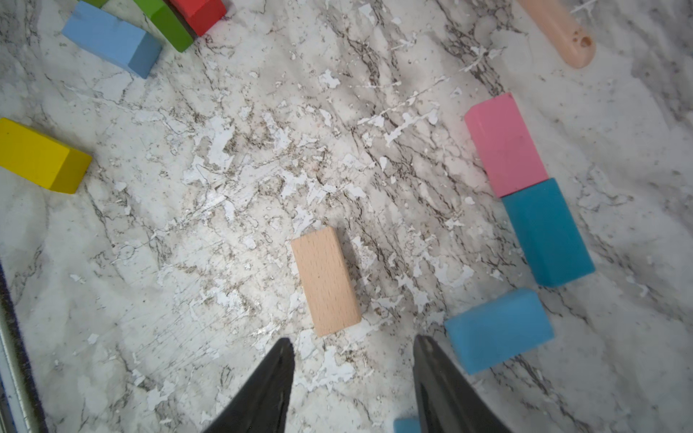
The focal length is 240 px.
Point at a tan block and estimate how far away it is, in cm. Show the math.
Position in the image: (325, 279)
Edges: (303, 287), (349, 274)
Size in pixels = sqrt((349 - 303)**2 + (287 - 274)**2) = 48 px
True size ~ 3.0 cm
Depth = focal length * true size / size in pixels = 240 * 3.0 / 48 = 15.0 cm
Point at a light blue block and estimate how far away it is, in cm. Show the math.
Position in the image: (498, 329)
Edges: (454, 349), (543, 310)
Size in pixels = sqrt((543 - 454)**2 + (349 - 310)**2) = 97 px
True size ~ 5.9 cm
Depth = focal length * true size / size in pixels = 240 * 5.9 / 97 = 14.6 cm
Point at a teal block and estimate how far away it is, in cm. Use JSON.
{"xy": [547, 232], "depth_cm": 15.4}
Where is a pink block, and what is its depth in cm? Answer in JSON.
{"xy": [504, 144], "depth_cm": 16.1}
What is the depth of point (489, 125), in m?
0.16
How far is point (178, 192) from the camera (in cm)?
17.8
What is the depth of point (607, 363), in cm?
15.8
